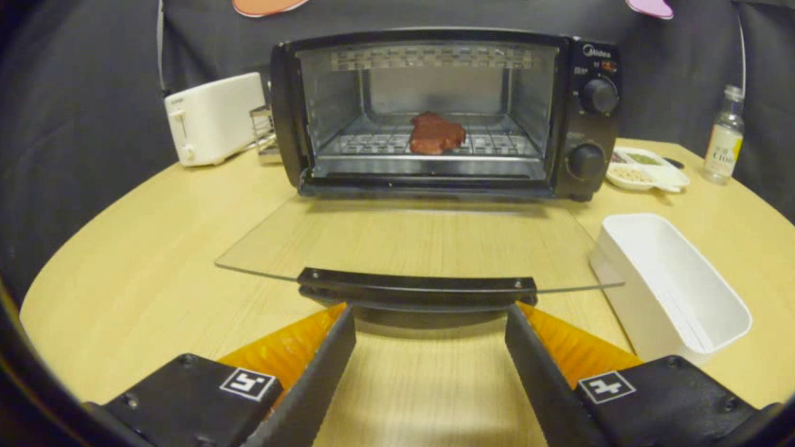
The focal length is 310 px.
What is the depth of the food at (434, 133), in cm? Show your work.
Actual size ≈ 5.9 cm
Endpoints: (412, 132), (465, 136)
Size in pixels = √((465 − 412)² + (136 − 132)²) = 53 px
Depth = focal length × actual size ÷ size in pixels = 310 × 5.9 ÷ 53 = 34.5 cm
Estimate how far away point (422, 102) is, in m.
0.47
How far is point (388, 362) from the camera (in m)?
0.15
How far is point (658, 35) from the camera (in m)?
0.53
